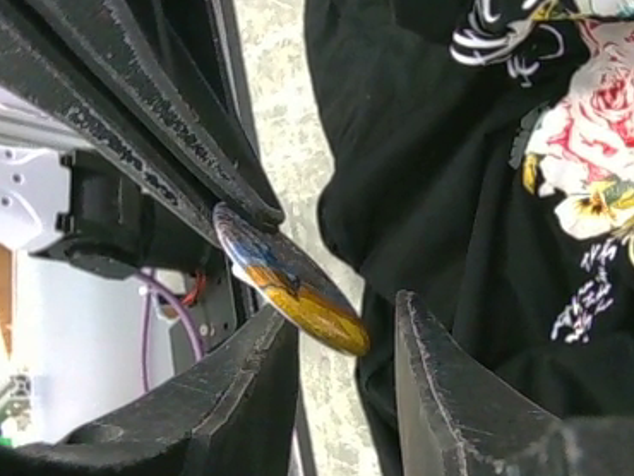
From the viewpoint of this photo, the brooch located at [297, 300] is 0.127m away.
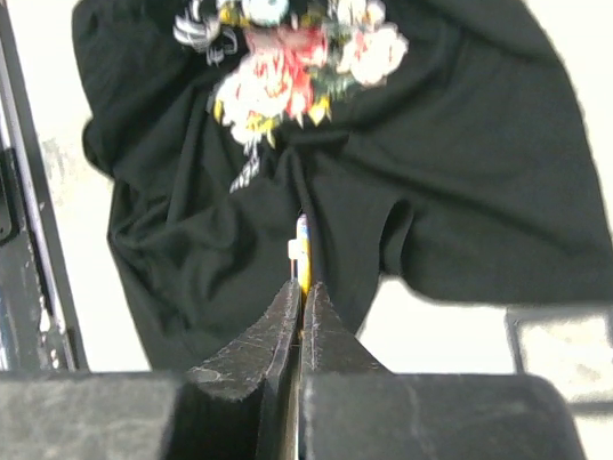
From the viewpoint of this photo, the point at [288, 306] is 0.119m away.
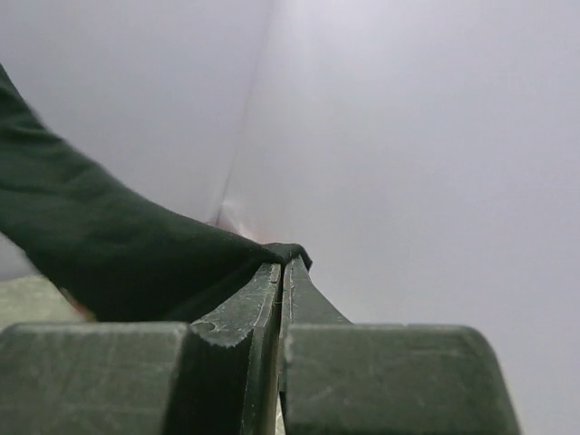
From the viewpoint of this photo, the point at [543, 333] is 0.591m away.
